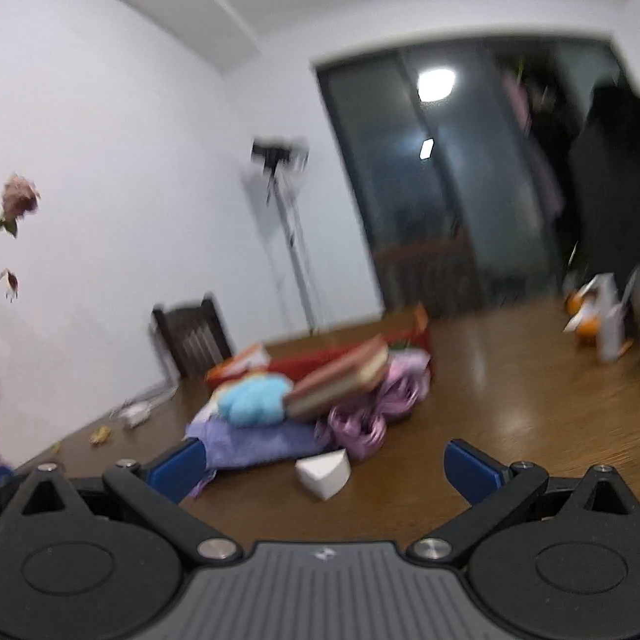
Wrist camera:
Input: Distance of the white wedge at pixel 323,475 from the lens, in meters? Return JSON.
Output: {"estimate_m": 0.273}
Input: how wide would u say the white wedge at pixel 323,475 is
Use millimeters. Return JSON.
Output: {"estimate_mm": 43}
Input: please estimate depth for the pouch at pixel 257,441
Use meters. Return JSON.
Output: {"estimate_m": 0.355}
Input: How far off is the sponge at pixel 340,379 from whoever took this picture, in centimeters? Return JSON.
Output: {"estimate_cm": 32.7}
